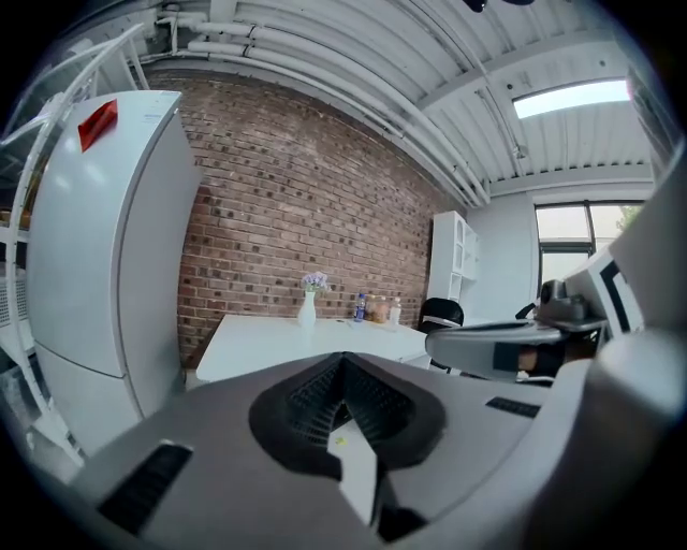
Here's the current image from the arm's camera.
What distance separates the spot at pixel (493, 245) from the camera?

1.92 m.

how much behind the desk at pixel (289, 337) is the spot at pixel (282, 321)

0.21 m.

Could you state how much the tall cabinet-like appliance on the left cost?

Its price cannot be determined from the photo.

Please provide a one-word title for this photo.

Room

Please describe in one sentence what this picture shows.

A wide-angle view from a robot or gripper shows a room with a brick wall, a white table holding a vase of flowers and several containers, a tall pale appliance on the left, and windows on the right.

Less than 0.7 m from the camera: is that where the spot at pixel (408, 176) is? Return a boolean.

False

